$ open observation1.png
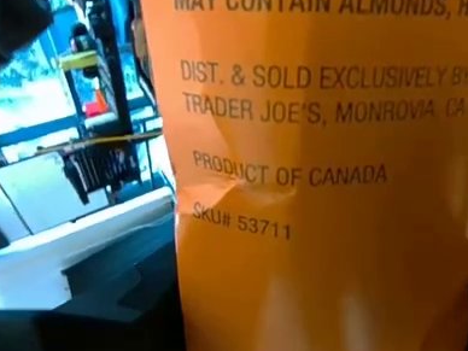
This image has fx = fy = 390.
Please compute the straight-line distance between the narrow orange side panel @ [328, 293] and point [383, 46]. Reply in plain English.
Around 38 millimetres, point to point.
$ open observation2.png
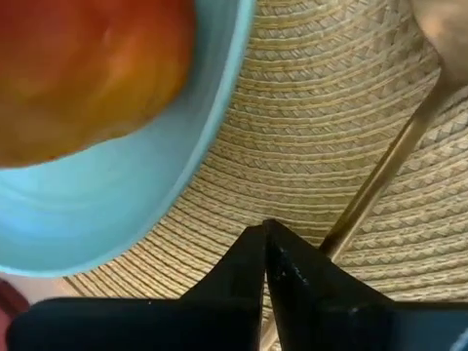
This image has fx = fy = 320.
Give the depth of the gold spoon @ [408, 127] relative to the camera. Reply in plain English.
80 millimetres from the camera.
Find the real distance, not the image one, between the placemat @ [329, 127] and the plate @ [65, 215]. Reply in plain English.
Around 109 millimetres.
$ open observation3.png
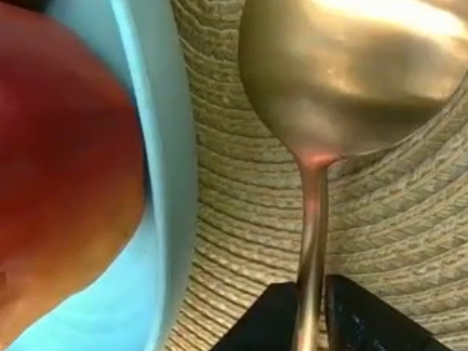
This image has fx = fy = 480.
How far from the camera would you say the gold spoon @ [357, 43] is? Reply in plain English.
Looks like 77 millimetres.
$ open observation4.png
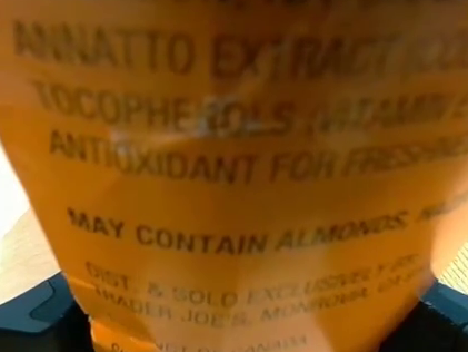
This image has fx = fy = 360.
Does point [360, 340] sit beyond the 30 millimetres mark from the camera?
Yes
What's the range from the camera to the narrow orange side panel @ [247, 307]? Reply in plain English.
Close to 59 millimetres.
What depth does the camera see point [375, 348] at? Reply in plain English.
It's 77 millimetres away.
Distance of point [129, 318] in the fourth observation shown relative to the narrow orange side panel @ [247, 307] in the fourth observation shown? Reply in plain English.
It comes to 20 millimetres.
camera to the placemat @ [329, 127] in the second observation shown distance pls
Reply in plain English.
It's roughly 87 millimetres from the lens.
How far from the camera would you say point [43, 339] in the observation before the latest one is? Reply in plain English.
Maybe 173 millimetres.
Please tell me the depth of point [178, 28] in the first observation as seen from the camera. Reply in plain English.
Maybe 56 millimetres.
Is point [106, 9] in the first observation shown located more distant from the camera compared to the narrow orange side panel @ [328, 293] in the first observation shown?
Yes
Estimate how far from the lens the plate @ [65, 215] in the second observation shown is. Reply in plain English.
130 millimetres.
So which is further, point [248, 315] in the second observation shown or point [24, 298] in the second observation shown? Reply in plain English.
point [24, 298] in the second observation shown
